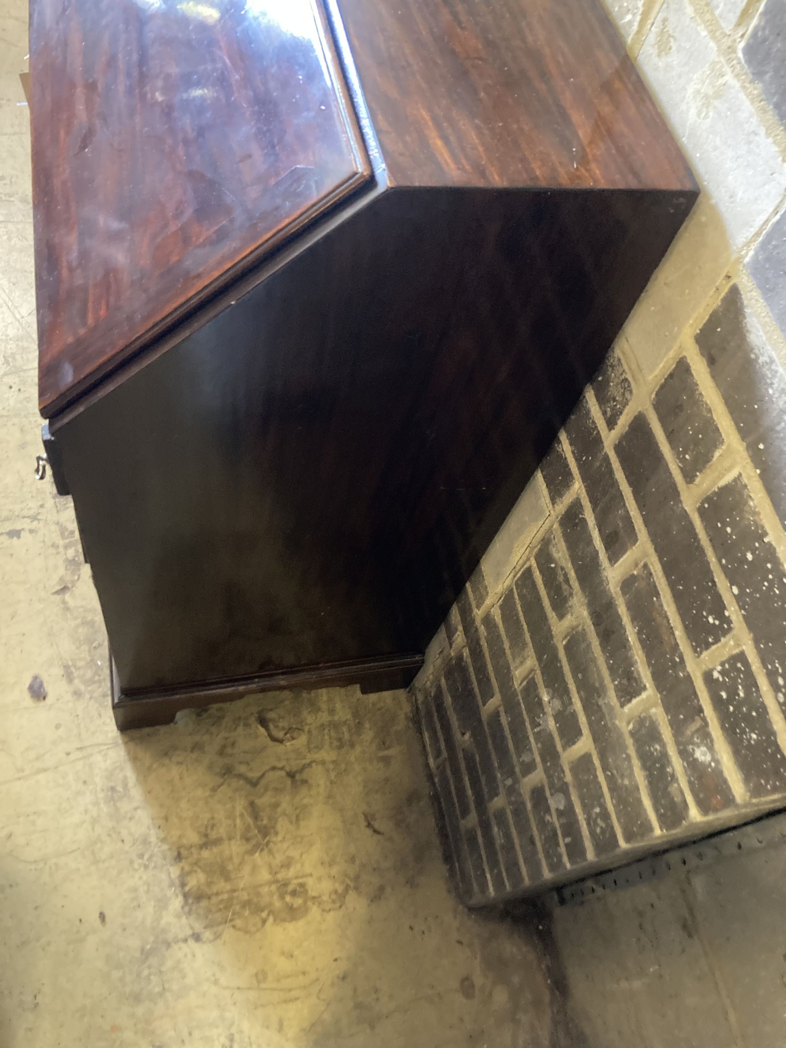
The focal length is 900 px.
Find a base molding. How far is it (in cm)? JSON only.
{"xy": [272, 680], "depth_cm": 160.0}
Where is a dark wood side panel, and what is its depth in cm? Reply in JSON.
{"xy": [350, 430], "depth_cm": 97.7}
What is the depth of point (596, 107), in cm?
84.5
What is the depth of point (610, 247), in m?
0.855
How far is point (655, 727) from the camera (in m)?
1.006
